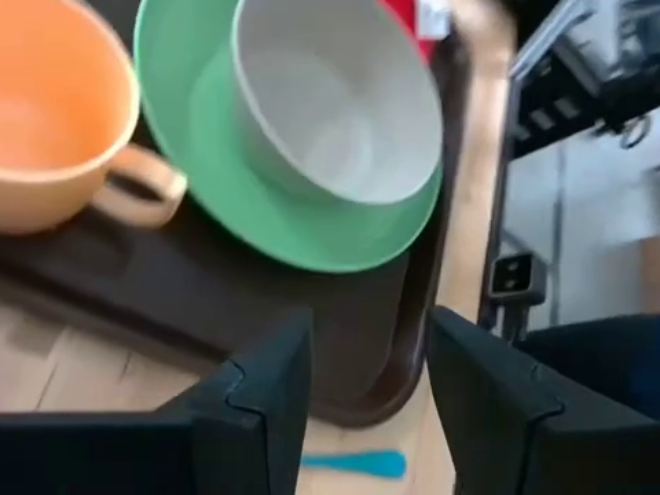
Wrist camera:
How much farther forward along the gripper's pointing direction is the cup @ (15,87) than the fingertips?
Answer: approximately 0.139 metres
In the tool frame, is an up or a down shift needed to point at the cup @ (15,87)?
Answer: up
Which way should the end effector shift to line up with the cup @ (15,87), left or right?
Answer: left
